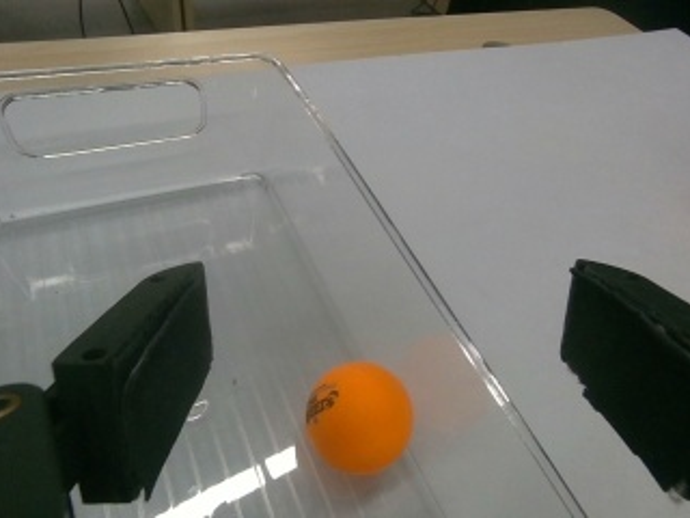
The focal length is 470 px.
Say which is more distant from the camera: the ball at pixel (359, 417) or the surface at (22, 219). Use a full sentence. Ranking the ball at pixel (359, 417) and the surface at (22, 219) by depth, the farther comes out as the surface at (22, 219).
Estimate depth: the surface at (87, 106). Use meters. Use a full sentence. Seen from the camera, the surface at (87, 106) lies at a depth of 0.294 meters.
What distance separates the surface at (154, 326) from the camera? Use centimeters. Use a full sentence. The z-distance from the camera to the surface at (154, 326) is 7.4 centimeters.
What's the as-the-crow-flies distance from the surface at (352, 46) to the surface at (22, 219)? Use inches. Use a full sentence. The distance separating the surface at (352, 46) and the surface at (22, 219) is roughly 12.9 inches.
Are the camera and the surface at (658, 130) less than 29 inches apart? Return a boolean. True
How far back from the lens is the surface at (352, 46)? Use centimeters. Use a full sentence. In camera coordinates, the surface at (352, 46) has a depth of 44.7 centimeters.
